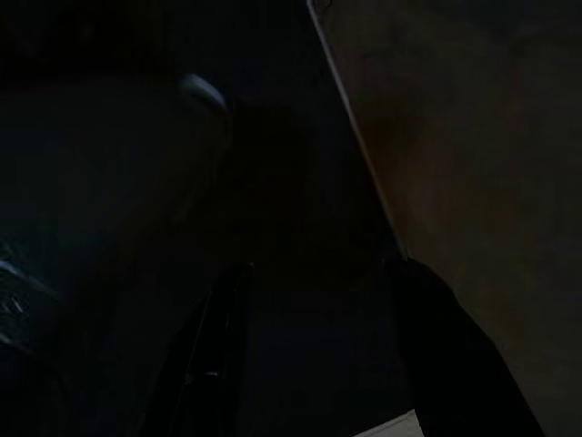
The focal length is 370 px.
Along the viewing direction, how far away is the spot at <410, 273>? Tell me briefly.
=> 3.9in, roughly.
